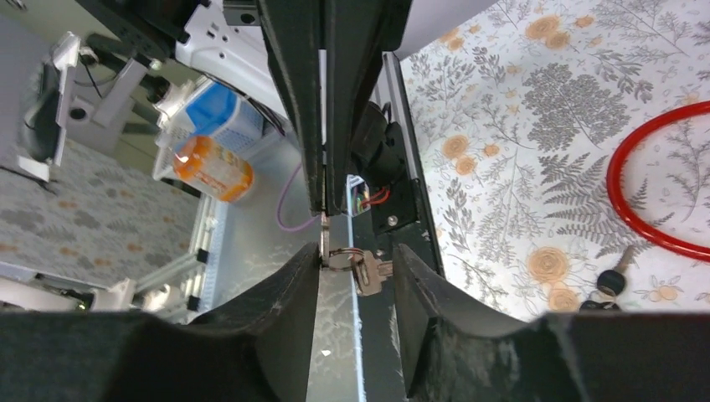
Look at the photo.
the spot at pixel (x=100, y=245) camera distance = 1.85 m
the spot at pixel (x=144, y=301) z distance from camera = 0.86 m
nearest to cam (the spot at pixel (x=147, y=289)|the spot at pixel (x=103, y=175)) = the spot at pixel (x=147, y=289)
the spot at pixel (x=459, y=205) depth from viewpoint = 0.48 m
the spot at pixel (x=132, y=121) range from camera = 2.29 m
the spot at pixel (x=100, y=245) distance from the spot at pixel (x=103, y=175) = 0.42 m
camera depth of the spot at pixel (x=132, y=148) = 2.22 m
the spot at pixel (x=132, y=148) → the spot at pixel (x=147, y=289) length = 1.72 m
